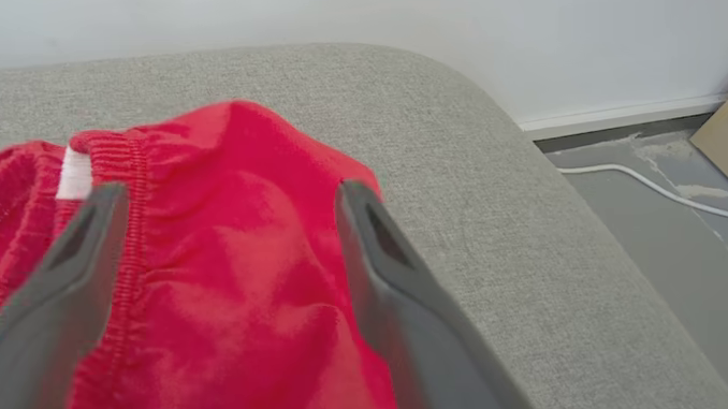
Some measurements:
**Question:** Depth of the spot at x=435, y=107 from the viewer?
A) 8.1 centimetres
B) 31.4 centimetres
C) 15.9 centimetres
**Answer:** B

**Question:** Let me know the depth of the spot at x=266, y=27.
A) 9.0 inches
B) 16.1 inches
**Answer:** B

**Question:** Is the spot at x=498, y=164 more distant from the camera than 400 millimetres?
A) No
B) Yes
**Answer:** A

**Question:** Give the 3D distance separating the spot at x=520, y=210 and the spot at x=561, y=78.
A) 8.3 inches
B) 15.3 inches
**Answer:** B

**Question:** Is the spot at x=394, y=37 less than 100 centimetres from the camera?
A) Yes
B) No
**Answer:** A

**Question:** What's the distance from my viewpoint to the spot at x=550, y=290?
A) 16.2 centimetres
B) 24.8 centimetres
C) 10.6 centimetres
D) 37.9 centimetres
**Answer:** B

